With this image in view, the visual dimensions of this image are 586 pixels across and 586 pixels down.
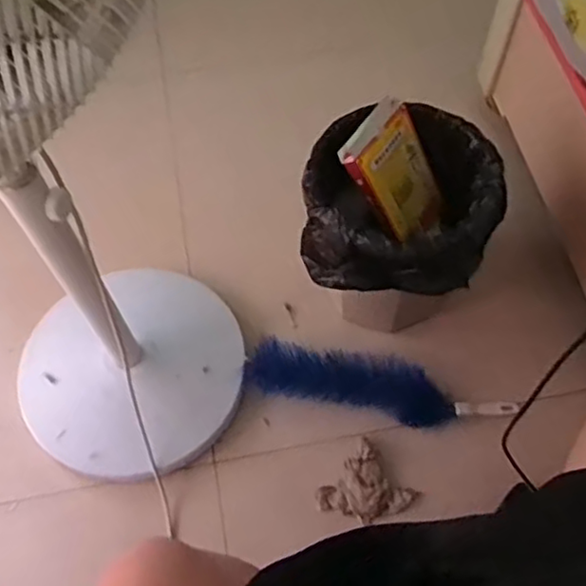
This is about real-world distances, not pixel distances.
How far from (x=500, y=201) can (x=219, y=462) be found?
54.7cm

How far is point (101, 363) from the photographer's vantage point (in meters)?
0.97

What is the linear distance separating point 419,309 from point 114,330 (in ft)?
1.65

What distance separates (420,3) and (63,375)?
1280 mm

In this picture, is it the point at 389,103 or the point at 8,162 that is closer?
the point at 8,162

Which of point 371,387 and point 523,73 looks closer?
point 371,387

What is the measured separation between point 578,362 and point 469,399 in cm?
17.3

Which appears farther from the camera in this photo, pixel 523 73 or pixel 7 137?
pixel 523 73

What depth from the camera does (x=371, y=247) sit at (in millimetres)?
813

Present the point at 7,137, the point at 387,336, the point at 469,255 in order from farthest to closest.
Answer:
the point at 387,336 → the point at 469,255 → the point at 7,137

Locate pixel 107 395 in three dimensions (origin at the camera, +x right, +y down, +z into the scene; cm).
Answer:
(-27.3, 15.2, 95.8)

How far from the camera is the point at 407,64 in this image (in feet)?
5.57

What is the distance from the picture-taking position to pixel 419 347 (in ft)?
3.47

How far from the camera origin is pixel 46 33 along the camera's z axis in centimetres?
35.5

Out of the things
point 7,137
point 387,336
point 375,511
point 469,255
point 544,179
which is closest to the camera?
point 7,137

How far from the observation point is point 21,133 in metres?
0.39

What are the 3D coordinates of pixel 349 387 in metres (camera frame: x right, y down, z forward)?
(0.088, 0.147, 1.001)

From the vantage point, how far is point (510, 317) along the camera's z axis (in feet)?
3.33

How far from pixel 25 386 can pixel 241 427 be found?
333mm

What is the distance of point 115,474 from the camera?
92.5 centimetres

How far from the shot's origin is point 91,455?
937 millimetres

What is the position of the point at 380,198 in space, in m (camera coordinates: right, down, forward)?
(0.123, -0.132, 0.912)
